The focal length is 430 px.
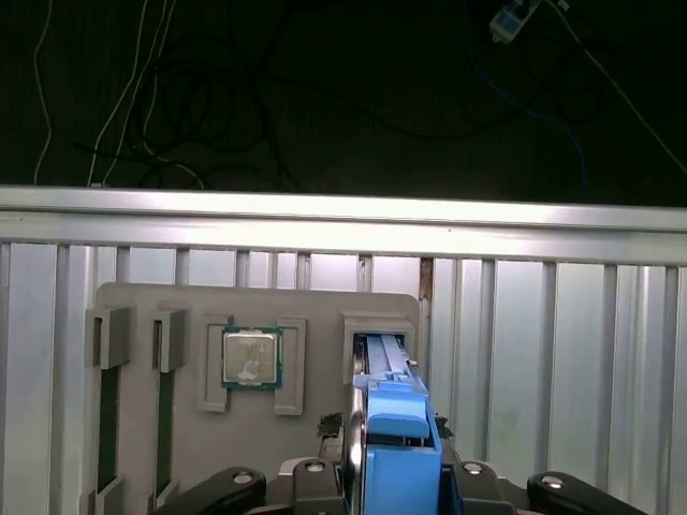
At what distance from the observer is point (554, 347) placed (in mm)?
274

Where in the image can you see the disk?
[395, 430]

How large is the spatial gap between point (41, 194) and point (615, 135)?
49.51 inches

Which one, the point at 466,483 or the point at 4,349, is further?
the point at 4,349

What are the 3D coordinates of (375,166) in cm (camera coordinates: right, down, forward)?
(8.3, -24.9, 110.4)

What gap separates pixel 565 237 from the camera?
0.897 ft

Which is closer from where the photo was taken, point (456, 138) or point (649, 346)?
point (649, 346)

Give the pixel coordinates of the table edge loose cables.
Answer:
[215,107]

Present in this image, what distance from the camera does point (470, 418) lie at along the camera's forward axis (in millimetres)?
275

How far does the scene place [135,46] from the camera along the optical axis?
112.3 centimetres

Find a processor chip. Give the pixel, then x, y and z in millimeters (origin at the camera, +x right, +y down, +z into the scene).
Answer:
(252, 357), at (-55, 57, 256)

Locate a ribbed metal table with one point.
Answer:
(537, 322)

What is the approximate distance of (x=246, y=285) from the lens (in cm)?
27.6

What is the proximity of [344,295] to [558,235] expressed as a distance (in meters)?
0.14

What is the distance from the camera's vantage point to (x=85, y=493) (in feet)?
0.82

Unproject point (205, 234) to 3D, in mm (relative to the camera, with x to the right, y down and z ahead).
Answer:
(-90, -19, 277)

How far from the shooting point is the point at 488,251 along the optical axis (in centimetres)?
27.4

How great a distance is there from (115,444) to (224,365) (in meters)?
0.09

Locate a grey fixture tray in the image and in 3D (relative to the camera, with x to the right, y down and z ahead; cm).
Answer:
(161, 306), at (-11.4, 2.7, 26.5)

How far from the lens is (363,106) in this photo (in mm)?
1101

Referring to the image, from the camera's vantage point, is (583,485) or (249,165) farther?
(249,165)

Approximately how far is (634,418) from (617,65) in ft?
3.76
